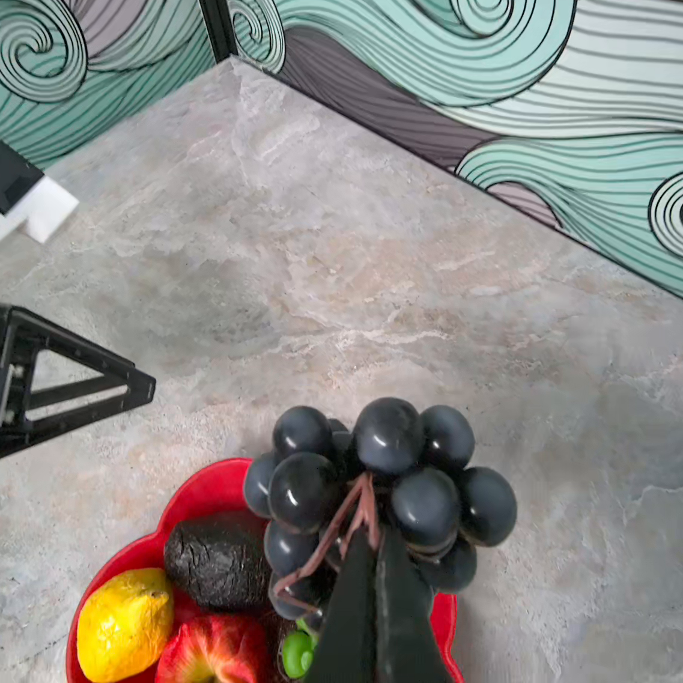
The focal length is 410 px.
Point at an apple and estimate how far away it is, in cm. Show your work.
Pixel: (215, 651)
Endpoints: (165, 648), (267, 648)
Apparent size = 267 - 165 = 102 px
Physical size: about 5.9 cm
Distance from the camera = focal length * physical size / apparent size = 410 * 5.9 / 102 = 23.7 cm
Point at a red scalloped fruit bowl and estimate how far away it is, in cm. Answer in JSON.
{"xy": [211, 491], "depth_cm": 30.6}
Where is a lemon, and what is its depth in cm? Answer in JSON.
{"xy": [127, 611], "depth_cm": 23.5}
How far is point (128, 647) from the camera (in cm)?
23.4
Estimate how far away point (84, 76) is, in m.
0.555
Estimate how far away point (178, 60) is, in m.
0.646
